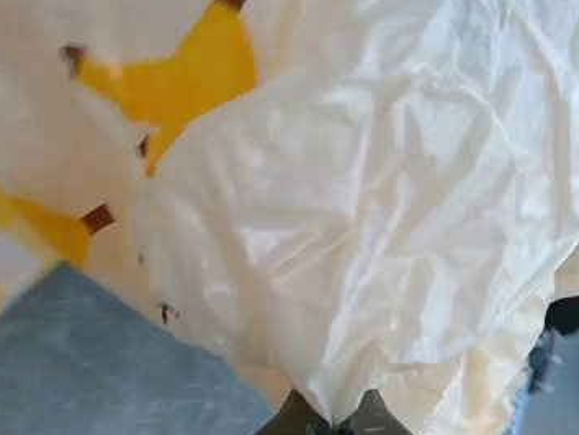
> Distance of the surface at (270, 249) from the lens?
118 millimetres
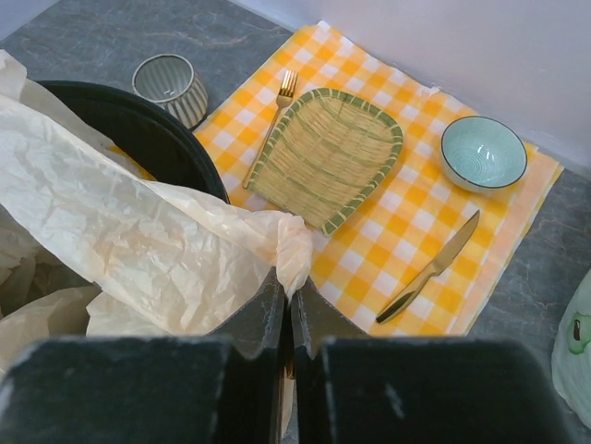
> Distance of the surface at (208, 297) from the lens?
158 millimetres
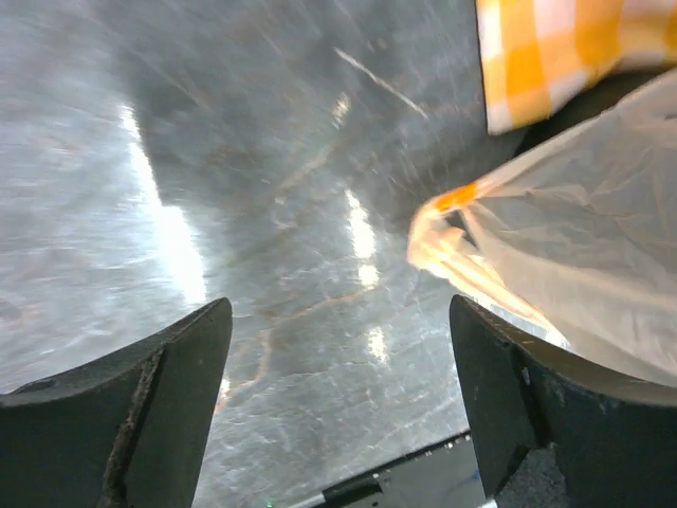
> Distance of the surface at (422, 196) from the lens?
272 millimetres
